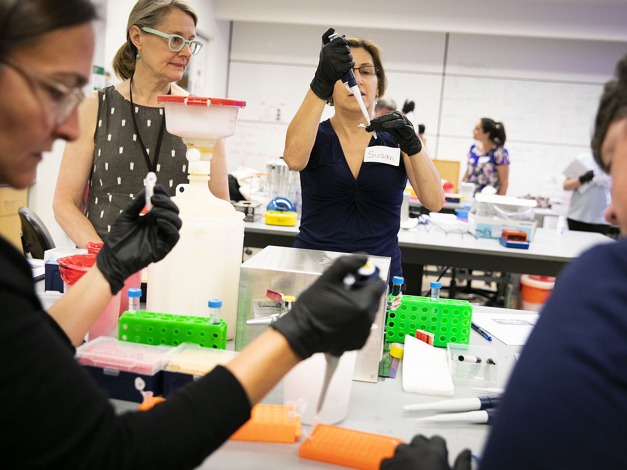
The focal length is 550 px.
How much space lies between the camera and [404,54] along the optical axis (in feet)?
22.5

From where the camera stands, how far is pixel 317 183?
2.13 meters

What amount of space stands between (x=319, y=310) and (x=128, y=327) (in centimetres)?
60

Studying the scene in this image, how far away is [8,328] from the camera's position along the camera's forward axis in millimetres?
580

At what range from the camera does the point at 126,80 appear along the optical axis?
217 cm

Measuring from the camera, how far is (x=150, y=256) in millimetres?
1147

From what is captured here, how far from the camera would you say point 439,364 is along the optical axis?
1320mm

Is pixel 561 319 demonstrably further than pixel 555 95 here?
No

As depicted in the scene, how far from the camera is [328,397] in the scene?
1.06 m

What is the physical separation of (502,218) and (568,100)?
3939mm

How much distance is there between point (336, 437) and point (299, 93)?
21.4ft

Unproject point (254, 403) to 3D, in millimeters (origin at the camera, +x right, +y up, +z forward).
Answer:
(-85, -240, 789)

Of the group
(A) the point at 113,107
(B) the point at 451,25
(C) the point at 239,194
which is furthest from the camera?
(B) the point at 451,25

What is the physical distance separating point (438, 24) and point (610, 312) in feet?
21.6

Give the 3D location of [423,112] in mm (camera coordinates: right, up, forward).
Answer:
(1385, 1538, 6938)

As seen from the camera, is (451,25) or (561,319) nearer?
(561,319)

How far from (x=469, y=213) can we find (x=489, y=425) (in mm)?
2914

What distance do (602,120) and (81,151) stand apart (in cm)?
182

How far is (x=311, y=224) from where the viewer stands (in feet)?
7.10

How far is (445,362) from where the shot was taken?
1342 mm

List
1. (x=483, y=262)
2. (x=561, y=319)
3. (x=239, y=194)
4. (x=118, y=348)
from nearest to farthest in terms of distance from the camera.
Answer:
(x=561, y=319)
(x=118, y=348)
(x=483, y=262)
(x=239, y=194)

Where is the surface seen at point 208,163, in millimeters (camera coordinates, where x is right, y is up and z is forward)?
(-274, 188, 1440)

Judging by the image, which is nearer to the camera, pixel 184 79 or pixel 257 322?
pixel 257 322
